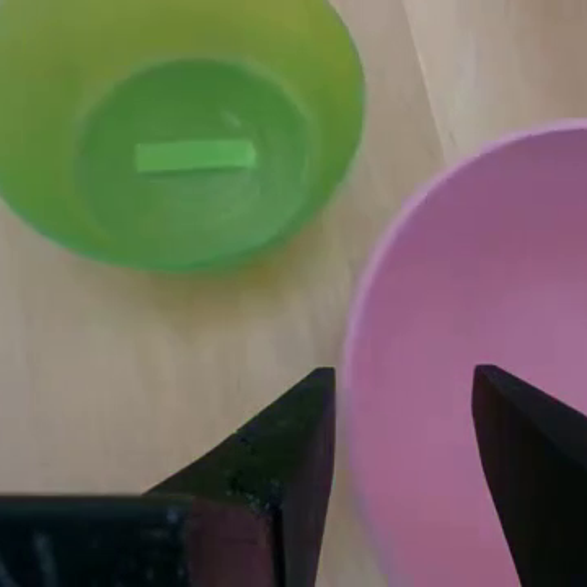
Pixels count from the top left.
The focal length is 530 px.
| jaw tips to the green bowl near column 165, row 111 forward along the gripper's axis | 11 centimetres |
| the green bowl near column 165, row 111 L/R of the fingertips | left |
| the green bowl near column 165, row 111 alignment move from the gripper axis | left by 8 centimetres, then up by 5 centimetres |
